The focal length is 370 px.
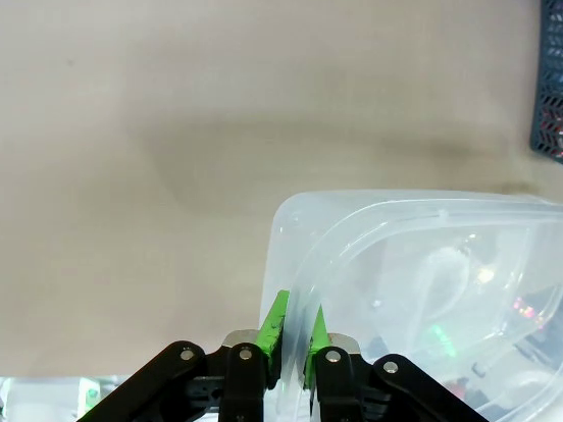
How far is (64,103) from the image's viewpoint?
0.860 ft

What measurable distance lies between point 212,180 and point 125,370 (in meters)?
0.246

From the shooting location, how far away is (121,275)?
333 millimetres

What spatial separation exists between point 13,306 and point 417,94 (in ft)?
1.587

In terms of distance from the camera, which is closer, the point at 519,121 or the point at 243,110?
the point at 243,110

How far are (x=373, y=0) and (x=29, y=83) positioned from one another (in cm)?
32.3

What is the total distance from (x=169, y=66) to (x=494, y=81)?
386 millimetres

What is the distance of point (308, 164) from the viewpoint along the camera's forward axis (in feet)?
1.170

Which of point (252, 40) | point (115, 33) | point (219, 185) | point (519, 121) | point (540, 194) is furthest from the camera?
point (540, 194)

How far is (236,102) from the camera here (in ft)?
1.023

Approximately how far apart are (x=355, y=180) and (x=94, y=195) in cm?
25.7

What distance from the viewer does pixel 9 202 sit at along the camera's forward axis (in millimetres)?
270

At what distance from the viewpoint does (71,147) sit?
27.7 centimetres

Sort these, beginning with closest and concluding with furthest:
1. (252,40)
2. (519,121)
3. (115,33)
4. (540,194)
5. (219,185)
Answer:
1. (115,33)
2. (252,40)
3. (219,185)
4. (519,121)
5. (540,194)

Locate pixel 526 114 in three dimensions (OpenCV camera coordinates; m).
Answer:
(0.356, -0.142, 0.443)

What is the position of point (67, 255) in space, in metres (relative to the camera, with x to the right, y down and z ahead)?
(-0.202, 0.041, 0.308)

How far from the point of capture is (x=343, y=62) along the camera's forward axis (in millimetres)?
330

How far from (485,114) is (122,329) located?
0.501m

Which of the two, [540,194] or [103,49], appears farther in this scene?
[540,194]

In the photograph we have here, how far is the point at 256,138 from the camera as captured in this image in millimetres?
330

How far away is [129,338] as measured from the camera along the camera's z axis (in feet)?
1.185

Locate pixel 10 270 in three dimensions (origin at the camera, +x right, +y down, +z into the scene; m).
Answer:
(-0.264, 0.056, 0.290)
